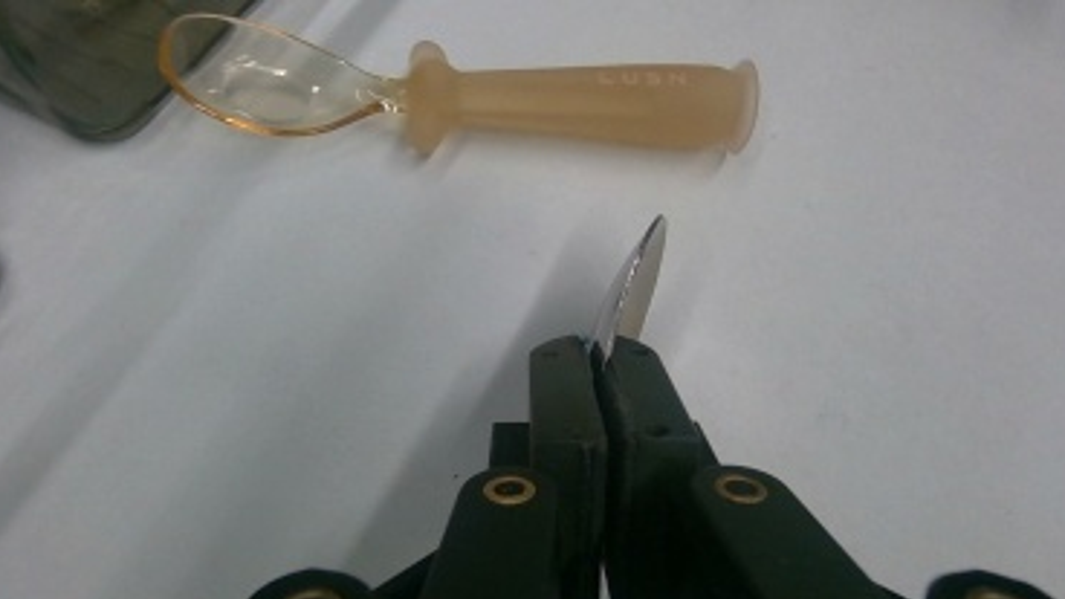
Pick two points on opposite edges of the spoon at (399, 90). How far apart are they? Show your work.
True size ~ 13.6 cm
Edge pixels: (160, 69), (754, 122)
Size in the image = sqrt((754 - 160)**2 + (122 - 69)**2) = 596 px
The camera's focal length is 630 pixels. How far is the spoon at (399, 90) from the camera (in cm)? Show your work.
Depth = focal length * true size / size in the image = 630 * 13.6 / 596 = 14.4 cm
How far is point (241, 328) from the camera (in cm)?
12.8
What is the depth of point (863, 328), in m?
0.141
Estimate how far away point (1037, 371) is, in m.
0.141
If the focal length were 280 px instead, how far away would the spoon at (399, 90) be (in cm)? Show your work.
Depth = focal length * true size / size in the image = 280 * 13.6 / 596 = 6.4 cm
